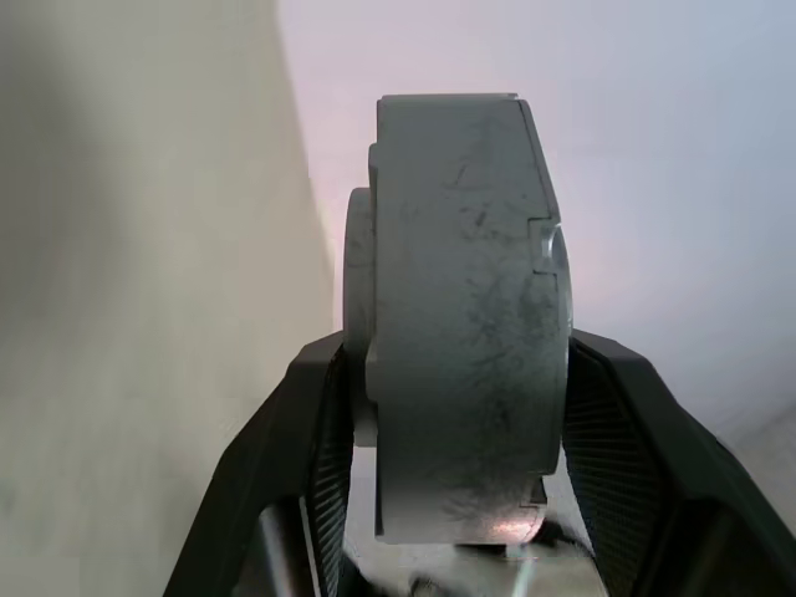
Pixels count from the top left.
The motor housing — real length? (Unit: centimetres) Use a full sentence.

Based on the photo, the length of the motor housing is estimated at 8.7 centimeters.

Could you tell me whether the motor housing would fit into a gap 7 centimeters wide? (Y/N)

Y

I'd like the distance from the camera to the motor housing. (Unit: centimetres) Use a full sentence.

Looking through the camera, the motor housing is about 7.7 centimeters away.

